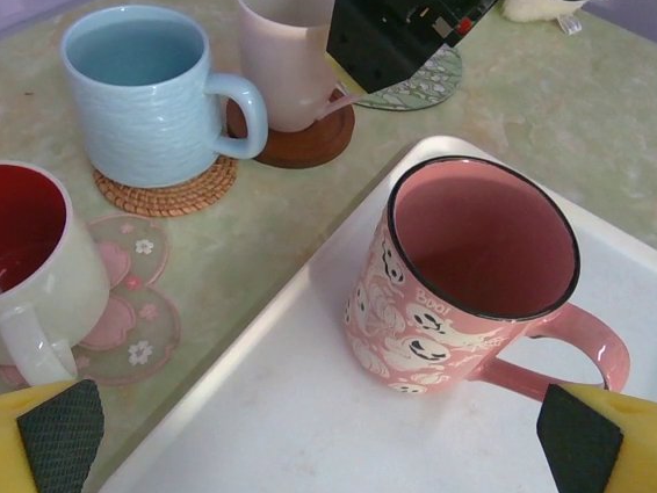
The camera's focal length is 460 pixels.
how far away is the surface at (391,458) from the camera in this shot 25.7 cm
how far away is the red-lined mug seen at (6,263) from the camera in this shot 26.9 cm
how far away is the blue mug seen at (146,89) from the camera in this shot 25.9 cm
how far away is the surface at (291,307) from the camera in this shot 29.6 cm
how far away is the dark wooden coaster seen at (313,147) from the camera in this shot 36.7 cm
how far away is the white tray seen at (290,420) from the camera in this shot 26.0 cm
